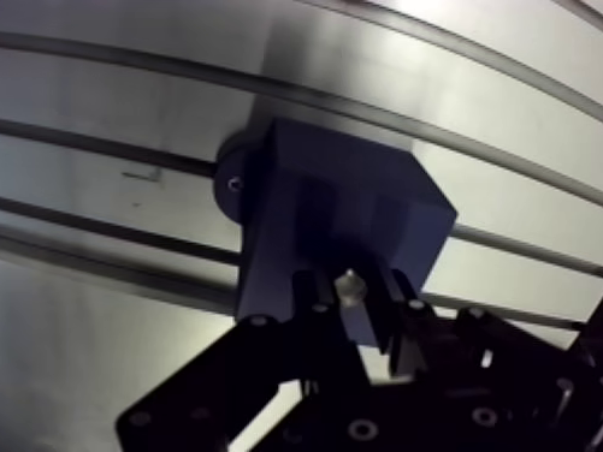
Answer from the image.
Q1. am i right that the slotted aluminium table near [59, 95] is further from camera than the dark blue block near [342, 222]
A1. yes

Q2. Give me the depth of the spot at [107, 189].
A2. 23.7 cm

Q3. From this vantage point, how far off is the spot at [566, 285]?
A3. 29.1 cm

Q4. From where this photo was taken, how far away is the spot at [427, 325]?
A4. 12.7 cm

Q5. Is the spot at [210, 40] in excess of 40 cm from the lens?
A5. no

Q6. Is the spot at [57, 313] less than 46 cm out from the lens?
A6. yes

